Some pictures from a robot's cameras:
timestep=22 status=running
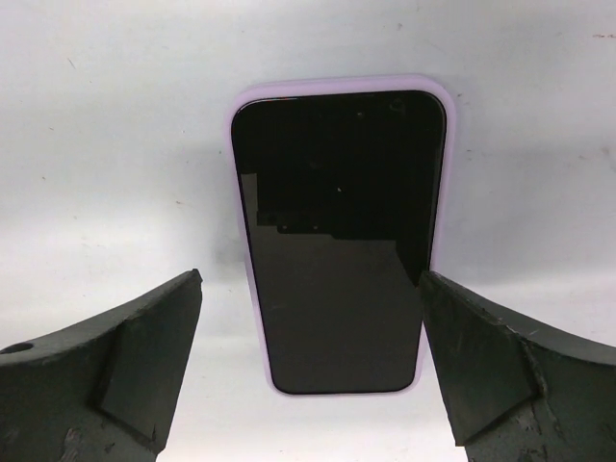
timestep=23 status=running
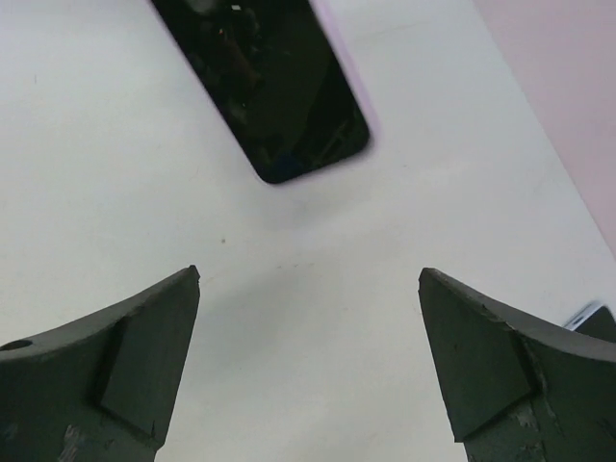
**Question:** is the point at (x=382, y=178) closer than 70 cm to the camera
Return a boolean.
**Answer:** True

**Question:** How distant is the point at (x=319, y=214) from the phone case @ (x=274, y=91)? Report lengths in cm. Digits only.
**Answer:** 19.7

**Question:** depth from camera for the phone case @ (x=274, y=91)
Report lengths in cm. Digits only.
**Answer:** 18.2

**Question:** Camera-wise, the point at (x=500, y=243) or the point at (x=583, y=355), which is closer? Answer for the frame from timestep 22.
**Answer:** point at (x=583, y=355)

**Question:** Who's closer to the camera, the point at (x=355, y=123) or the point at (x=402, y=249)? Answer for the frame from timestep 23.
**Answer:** point at (x=355, y=123)

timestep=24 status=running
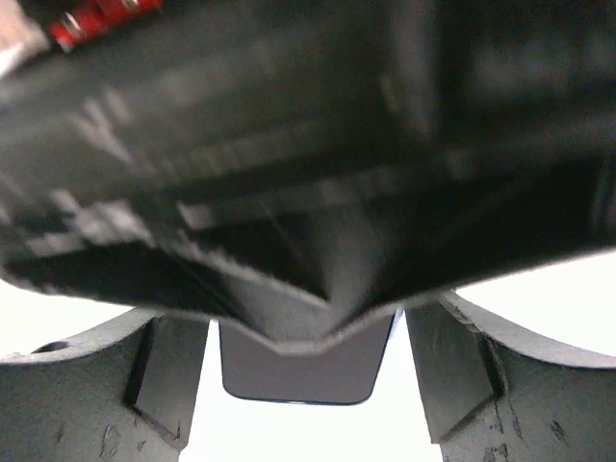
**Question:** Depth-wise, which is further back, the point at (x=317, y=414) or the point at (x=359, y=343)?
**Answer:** point at (x=317, y=414)

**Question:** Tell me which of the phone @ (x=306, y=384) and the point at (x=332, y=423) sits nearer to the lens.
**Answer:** phone @ (x=306, y=384)

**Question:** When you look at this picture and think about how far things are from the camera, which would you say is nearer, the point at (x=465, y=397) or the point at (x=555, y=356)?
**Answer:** point at (x=555, y=356)

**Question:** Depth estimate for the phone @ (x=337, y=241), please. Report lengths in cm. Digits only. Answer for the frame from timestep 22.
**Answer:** 14.7

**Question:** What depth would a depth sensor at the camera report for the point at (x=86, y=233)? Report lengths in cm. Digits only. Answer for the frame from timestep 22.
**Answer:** 15.6

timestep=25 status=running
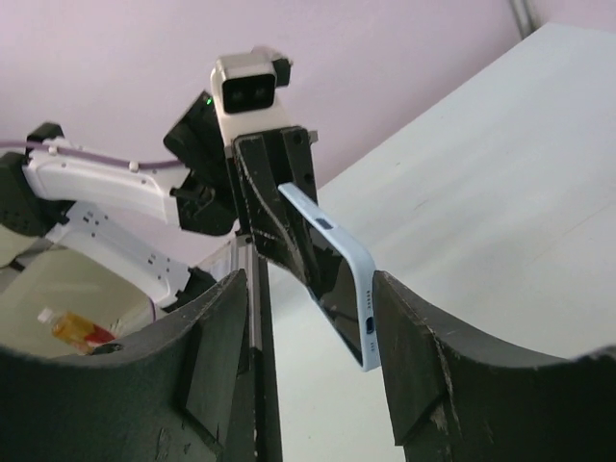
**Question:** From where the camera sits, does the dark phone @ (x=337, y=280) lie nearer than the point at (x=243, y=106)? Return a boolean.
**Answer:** True

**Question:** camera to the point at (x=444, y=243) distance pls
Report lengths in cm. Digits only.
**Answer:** 51.8

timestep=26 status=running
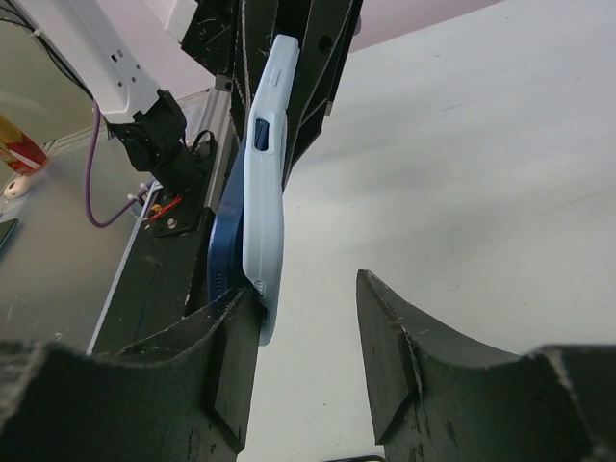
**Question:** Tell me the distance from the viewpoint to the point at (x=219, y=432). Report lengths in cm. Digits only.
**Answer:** 8.4

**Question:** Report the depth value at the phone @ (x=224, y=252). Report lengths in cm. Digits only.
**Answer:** 11.4

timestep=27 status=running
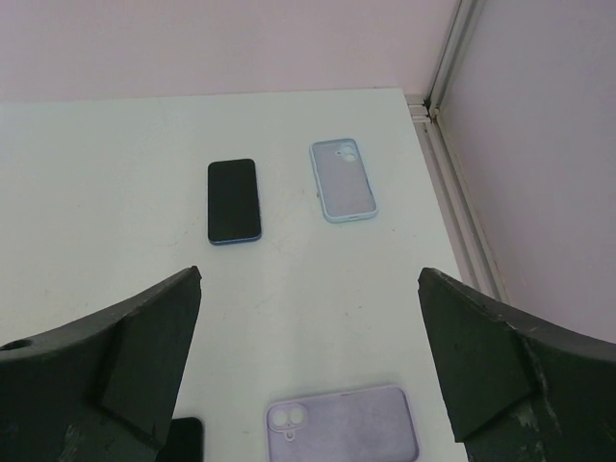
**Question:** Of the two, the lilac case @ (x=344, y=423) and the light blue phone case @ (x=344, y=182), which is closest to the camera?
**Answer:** lilac case

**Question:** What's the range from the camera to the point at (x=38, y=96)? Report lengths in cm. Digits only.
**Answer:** 64.2

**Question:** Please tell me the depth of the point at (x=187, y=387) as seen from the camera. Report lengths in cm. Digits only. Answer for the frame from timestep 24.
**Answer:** 11.4

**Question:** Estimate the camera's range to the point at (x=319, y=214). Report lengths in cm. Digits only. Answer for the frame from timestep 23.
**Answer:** 37.1

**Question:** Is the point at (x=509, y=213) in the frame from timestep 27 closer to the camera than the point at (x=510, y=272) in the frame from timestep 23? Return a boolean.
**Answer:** False

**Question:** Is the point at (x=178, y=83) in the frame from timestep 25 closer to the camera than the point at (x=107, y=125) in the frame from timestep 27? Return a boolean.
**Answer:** False

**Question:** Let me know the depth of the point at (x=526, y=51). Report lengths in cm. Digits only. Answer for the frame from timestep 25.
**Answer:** 68.2

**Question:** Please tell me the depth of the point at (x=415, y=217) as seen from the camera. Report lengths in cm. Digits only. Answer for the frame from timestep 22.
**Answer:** 14.1

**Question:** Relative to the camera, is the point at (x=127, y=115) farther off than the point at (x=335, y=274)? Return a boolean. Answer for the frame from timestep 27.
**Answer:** True

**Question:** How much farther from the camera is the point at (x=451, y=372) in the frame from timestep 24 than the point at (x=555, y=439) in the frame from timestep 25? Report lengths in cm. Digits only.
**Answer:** 5.4

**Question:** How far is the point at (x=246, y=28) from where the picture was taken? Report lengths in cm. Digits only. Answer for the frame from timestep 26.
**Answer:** 19.2

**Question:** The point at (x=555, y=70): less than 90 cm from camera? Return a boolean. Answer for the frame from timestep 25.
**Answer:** True

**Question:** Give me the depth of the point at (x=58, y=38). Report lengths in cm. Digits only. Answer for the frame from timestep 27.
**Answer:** 56.2

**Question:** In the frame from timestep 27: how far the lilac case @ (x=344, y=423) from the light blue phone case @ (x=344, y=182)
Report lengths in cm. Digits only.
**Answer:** 32.0

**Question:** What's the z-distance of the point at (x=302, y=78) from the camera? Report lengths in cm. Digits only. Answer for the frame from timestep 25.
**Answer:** 74.3

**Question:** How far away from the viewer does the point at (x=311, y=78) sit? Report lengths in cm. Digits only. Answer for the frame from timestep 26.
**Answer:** 20.1

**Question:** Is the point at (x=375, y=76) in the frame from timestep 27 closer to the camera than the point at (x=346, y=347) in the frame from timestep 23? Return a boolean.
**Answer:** False

